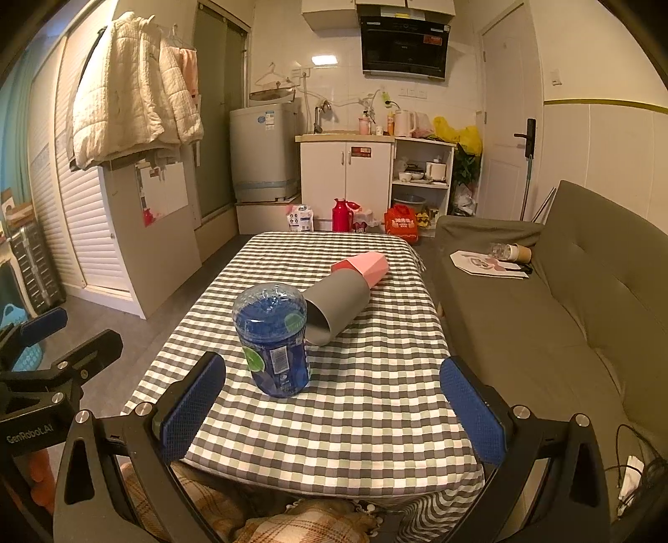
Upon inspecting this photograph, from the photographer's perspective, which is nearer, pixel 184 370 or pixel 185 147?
pixel 184 370

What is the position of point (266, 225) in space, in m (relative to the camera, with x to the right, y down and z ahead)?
(-0.556, -0.450, 2.042)

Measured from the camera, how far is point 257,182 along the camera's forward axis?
186.8 cm

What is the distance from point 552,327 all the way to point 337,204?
1417mm

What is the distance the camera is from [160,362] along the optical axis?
28.1cm

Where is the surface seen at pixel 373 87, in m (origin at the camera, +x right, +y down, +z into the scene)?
(0.347, -1.690, 1.781)

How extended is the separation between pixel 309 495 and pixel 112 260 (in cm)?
138.0

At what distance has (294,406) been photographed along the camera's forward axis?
0.807 ft

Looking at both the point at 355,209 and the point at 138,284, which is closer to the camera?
the point at 138,284

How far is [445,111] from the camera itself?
5.808 feet

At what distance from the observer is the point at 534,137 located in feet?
3.184

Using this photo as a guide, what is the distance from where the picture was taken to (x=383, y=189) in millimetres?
1871

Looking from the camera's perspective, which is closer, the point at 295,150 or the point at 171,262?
the point at 171,262

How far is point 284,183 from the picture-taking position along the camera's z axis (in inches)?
73.08

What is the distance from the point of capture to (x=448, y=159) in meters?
1.785

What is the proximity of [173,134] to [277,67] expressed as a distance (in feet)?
5.252

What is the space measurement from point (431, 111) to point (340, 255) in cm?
207.8

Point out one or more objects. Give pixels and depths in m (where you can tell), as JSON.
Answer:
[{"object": "grey cup", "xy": [338, 301], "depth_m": 0.314}, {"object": "checked tablecloth", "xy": [376, 376], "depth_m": 0.282}, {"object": "grey sofa", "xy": [543, 313], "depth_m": 0.668}, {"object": "plaid cloth", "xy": [317, 522]}, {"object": "paper cup", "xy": [520, 253], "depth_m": 0.937}, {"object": "blue clear plastic bottle", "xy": [276, 338]}]
